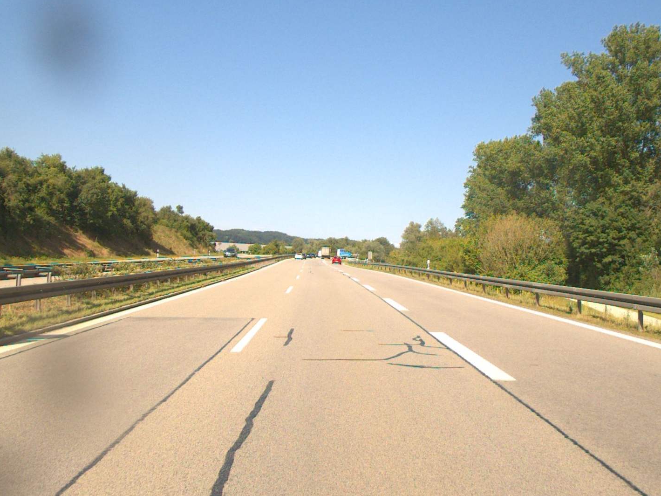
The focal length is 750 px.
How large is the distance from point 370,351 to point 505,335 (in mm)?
3917

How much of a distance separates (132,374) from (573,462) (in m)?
5.90

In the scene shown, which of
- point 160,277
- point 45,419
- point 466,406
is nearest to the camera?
point 45,419

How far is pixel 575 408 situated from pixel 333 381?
290 centimetres

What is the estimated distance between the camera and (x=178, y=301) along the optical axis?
2390 cm

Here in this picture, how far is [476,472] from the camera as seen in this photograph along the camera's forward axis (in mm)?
5321

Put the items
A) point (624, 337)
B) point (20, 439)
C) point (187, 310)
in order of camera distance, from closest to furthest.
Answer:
point (20, 439), point (624, 337), point (187, 310)

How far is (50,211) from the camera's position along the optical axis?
80.1 metres

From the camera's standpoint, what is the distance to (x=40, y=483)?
504cm

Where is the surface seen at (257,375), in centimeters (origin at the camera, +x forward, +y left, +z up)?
(959, 92, -155)

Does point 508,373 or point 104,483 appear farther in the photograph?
point 508,373

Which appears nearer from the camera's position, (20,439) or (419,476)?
(419,476)

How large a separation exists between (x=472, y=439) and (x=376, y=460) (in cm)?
103

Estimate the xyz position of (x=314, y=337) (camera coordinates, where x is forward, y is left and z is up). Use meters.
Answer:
(13.94, 0.30, -1.59)

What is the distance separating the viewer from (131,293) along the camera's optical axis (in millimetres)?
23261

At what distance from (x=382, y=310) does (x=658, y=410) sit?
13.4 meters

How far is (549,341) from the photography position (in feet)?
45.2

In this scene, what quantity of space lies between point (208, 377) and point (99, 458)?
3.70 m

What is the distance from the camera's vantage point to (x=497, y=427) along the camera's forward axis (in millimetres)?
6801

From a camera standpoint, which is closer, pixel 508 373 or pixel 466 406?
pixel 466 406

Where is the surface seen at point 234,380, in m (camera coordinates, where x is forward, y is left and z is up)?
(9.18, 1.17, -1.53)

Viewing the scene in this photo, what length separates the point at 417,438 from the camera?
21.0 ft

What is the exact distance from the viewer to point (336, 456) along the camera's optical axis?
5.76 m
